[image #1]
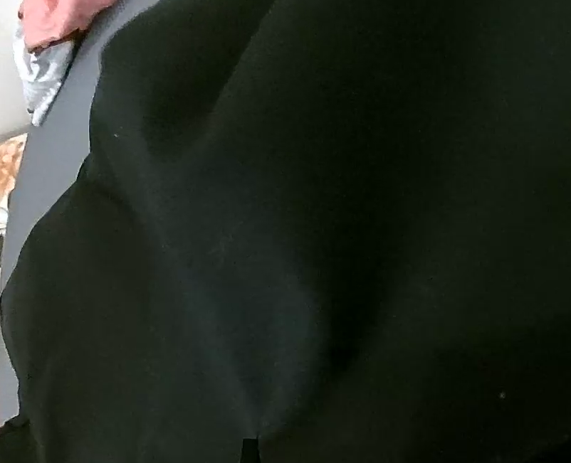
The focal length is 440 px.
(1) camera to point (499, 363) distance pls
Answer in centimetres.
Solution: approx. 8.1 centimeters
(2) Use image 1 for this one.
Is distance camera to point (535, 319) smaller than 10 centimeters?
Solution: yes
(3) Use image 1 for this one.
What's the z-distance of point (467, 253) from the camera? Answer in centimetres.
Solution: approx. 9.3 centimeters
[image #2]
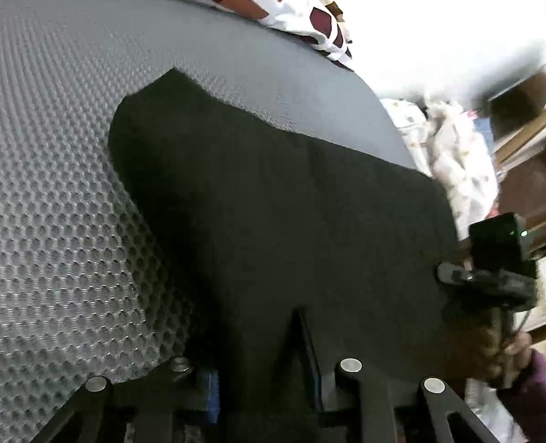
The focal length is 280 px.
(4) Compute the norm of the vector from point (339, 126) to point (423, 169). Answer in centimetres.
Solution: approx. 63.5 centimeters
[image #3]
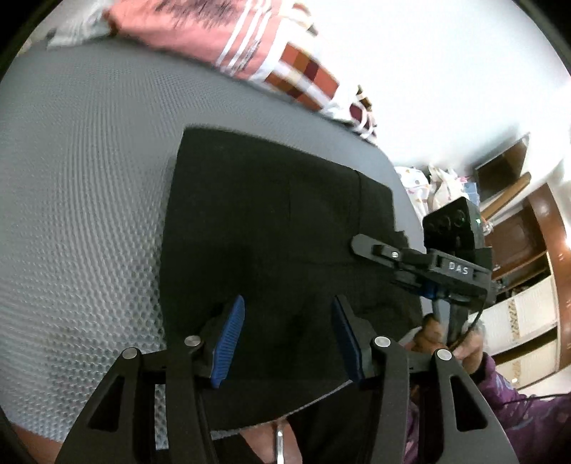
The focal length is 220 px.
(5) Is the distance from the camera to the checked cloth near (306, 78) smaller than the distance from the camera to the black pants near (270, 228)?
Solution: no
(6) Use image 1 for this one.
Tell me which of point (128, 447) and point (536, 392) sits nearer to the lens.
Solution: point (536, 392)
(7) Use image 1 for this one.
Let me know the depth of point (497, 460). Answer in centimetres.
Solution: approx. 7.8 centimeters
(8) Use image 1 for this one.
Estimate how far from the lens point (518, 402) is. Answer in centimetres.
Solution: approx. 7.8 centimeters
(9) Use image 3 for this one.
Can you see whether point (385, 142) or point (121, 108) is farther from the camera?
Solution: point (385, 142)
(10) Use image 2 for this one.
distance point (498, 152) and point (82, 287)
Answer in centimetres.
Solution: approx. 291.9 centimeters
